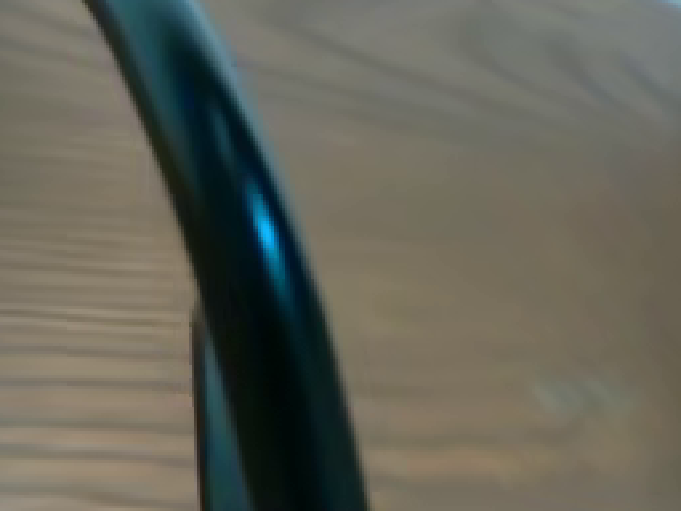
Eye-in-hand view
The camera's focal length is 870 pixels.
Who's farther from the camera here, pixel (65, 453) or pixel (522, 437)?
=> Pixel (522, 437).
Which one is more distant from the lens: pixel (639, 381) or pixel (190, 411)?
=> Pixel (639, 381).
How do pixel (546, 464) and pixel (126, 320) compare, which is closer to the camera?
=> Pixel (126, 320).
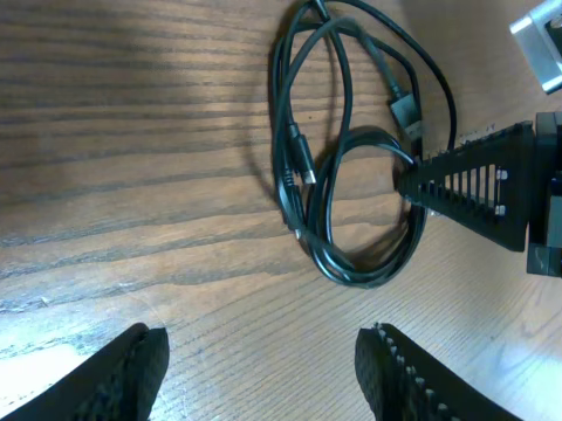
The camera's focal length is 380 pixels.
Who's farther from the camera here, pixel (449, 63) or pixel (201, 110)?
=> Pixel (449, 63).
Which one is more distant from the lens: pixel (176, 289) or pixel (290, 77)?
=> Pixel (290, 77).
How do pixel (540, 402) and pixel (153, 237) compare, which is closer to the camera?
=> Pixel (153, 237).
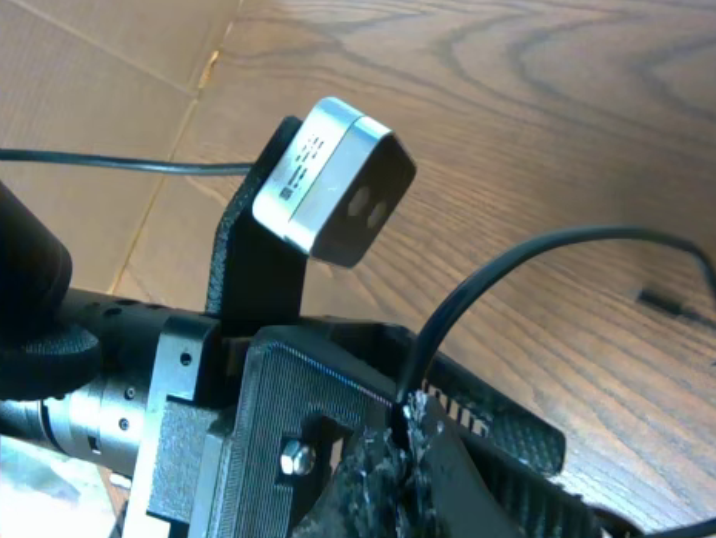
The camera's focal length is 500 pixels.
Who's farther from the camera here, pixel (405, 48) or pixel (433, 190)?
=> Pixel (405, 48).
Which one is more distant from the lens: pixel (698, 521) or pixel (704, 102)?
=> Pixel (704, 102).
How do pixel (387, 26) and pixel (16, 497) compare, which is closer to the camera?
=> Pixel (387, 26).
